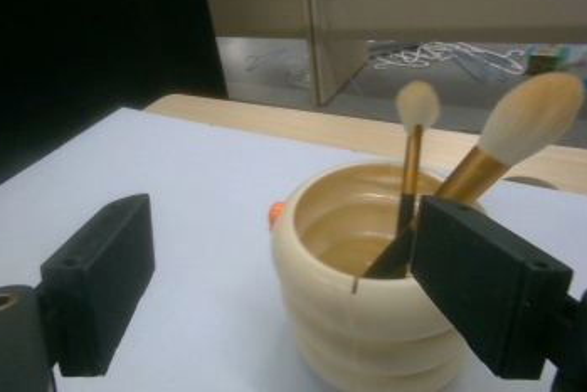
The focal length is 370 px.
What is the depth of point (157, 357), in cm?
24.8
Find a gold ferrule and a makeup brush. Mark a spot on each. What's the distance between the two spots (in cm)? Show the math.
Gold ferrule: pixel (480, 169), depth ≈ 15.2 cm
Makeup brush: pixel (535, 111), depth ≈ 13.5 cm
Difference across the image ≈ 2.3 cm
Depth difference = 15.2 - 13.5 = 1.7 cm
Total distance = √(difference across the image² + depth difference²) = √(2.3² + 1.7²) = 2.9 cm
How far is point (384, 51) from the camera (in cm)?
217.5
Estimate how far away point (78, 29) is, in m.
1.01
